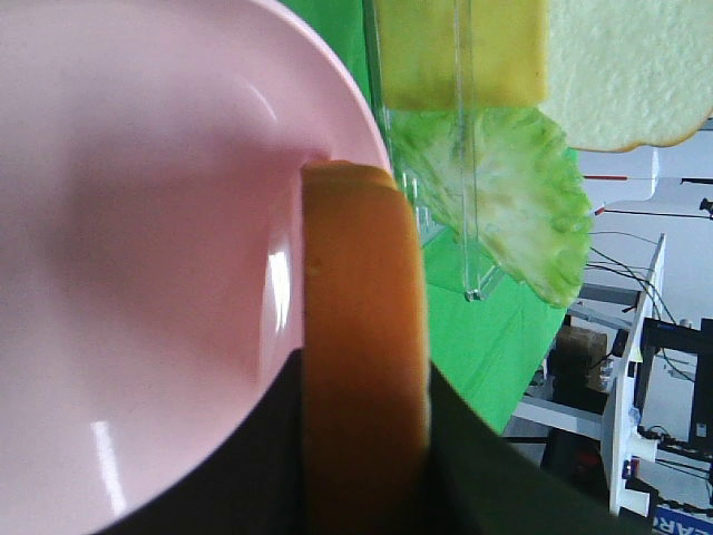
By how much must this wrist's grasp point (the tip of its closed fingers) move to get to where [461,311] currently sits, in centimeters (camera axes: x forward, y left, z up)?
(26.2, -7.5, -1.6)

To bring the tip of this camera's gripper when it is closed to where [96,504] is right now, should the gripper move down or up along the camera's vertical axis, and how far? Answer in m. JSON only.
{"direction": "down", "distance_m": 0.039}

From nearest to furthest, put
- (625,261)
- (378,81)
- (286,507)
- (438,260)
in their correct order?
(286,507), (378,81), (438,260), (625,261)

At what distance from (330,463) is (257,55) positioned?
12.3 centimetres

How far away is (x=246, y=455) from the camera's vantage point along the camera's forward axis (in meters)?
0.08

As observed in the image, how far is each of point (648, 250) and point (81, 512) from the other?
296.6 centimetres

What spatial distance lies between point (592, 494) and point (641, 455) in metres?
0.30

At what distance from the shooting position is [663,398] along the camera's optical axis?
3006mm

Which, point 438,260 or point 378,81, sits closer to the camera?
point 378,81

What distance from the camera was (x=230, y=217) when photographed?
17.9 centimetres

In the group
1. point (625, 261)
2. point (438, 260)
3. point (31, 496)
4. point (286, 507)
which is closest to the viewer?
point (286, 507)

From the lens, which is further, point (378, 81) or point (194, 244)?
point (378, 81)

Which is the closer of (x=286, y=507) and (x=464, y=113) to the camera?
(x=286, y=507)

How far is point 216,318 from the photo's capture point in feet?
0.60

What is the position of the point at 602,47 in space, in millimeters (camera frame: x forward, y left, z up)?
(294, -131, 104)

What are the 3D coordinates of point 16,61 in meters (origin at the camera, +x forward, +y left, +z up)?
(0.112, 0.069, 0.037)

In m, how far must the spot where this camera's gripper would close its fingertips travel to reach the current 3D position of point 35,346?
0.08

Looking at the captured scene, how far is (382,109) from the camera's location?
26.1cm

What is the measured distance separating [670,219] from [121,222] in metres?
2.95

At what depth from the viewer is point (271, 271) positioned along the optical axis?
20.2cm

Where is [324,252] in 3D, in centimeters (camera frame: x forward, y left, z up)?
(8.3, 0.4, -0.1)

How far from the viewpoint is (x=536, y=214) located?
8.73 inches

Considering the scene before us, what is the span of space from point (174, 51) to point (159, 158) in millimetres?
29

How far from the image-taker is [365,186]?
9.1 cm

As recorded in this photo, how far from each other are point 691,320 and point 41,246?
10.010 ft

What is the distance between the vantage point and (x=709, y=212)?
2551 millimetres

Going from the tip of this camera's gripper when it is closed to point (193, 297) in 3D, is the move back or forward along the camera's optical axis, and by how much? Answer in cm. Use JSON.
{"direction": "forward", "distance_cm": 5.2}
